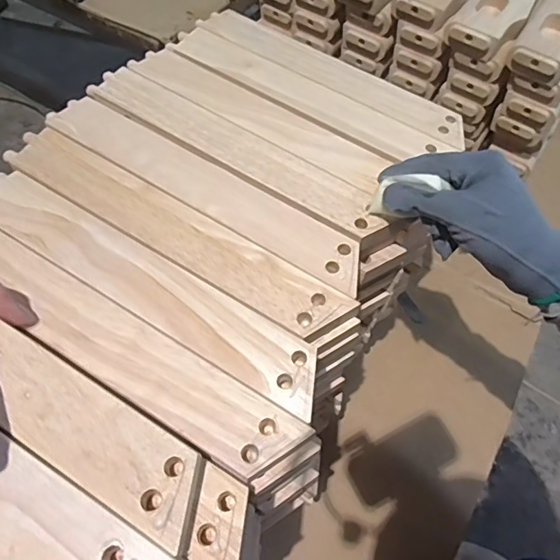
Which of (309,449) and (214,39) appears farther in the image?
(214,39)

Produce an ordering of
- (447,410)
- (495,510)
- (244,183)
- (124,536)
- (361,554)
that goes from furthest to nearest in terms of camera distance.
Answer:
(495,510), (447,410), (361,554), (244,183), (124,536)

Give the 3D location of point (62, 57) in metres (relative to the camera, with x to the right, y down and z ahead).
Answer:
(-0.930, -0.959, 2.146)

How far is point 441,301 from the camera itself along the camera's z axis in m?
0.700

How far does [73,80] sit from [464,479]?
208.9cm

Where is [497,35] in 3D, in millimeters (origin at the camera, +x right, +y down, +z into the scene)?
(245, -275, 524)

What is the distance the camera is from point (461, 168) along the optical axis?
1.060 feet

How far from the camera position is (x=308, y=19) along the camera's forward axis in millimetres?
647

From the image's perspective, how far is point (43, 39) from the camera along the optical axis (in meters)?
2.246

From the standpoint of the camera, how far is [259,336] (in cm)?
33.0

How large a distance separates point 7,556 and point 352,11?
631mm

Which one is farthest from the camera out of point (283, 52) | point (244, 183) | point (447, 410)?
point (447, 410)

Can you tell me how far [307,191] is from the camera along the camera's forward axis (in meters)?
0.390

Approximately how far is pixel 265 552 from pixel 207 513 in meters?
0.316

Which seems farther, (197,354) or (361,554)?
(361,554)

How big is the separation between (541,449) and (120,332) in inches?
53.48

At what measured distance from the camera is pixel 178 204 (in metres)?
0.382

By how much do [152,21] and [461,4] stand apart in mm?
538

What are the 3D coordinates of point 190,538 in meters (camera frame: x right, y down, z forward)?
(-0.047, 0.136, 0.274)

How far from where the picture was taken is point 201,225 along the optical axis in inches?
14.64

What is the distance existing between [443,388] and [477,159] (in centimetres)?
39.5

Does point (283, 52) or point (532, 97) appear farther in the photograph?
point (532, 97)

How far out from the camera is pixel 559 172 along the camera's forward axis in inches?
33.31
